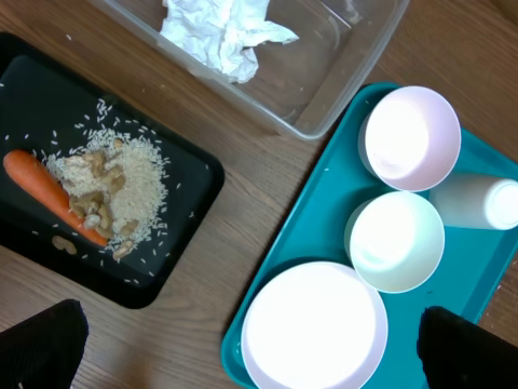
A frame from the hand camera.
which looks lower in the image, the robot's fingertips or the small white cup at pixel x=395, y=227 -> the robot's fingertips
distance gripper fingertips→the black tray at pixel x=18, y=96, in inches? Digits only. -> 15.7
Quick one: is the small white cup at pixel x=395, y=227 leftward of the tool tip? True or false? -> false
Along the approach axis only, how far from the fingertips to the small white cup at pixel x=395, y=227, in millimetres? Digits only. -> 305
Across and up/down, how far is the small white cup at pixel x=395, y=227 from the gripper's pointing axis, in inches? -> right by 6.9, down by 6.1
